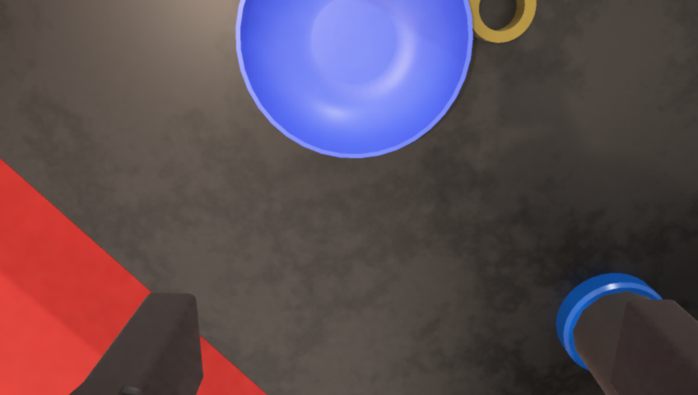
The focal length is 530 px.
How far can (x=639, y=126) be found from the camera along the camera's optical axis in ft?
1.360

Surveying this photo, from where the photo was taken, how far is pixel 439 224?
44.0 centimetres

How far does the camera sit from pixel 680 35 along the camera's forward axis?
39.3cm

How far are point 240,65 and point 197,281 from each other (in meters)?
0.198

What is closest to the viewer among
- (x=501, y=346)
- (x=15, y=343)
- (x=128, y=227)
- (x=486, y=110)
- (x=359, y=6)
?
(x=359, y=6)

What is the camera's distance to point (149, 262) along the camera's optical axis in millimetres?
450

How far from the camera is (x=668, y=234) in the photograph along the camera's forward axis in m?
0.444

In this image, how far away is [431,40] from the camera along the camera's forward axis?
1.254 ft

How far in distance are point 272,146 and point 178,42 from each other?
10.3 cm

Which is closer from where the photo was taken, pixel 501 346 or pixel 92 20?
pixel 92 20

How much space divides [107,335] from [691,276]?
2.264 feet

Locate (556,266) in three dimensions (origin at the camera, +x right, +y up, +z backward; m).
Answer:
(0.177, -0.059, -0.453)

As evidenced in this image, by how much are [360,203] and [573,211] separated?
6.93 inches

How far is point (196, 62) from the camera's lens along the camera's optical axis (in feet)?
1.306

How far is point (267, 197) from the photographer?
1.418ft

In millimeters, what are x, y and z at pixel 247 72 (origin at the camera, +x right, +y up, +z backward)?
(-69, 86, -362)

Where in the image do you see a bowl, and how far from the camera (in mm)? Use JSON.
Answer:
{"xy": [354, 68], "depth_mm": 396}

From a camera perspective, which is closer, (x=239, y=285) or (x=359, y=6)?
(x=359, y=6)
